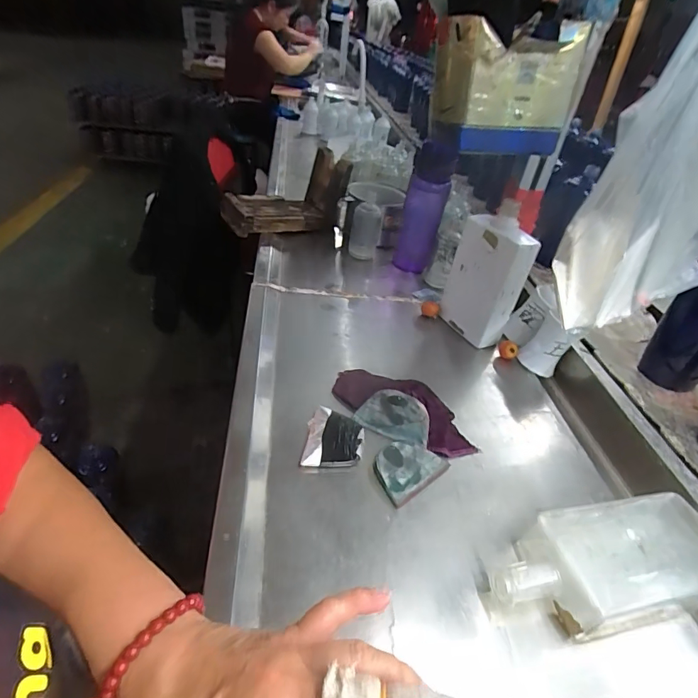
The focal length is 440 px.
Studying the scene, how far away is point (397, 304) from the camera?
757mm

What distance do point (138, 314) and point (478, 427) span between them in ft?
5.009

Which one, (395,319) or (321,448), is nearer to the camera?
(321,448)

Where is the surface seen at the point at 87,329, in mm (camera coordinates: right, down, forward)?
(-1021, -77, 1716)

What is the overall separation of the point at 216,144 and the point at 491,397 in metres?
1.198

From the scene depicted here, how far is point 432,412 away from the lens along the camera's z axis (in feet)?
1.705

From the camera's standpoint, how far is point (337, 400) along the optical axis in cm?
53.6

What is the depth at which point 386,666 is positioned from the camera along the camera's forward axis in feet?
0.736

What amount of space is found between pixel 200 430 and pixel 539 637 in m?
0.938

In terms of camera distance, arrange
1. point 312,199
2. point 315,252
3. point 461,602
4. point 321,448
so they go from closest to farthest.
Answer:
point 461,602 < point 321,448 < point 315,252 < point 312,199

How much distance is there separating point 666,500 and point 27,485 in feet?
1.803

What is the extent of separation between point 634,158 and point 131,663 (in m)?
0.530

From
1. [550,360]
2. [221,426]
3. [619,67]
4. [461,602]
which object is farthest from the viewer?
[619,67]

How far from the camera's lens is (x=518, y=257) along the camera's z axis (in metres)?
0.595

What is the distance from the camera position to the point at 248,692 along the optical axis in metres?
0.204

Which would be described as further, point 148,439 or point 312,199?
point 148,439

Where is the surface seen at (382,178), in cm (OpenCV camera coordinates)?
(8.0, -40.5, 104.9)

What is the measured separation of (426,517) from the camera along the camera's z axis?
0.425m

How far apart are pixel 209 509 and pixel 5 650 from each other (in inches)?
33.70

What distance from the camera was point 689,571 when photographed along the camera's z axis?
374 millimetres

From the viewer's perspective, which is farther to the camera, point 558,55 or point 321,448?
point 558,55

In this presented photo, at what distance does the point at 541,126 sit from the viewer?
0.554 metres

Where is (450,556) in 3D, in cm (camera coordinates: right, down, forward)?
(9.3, 19.1, 40.4)
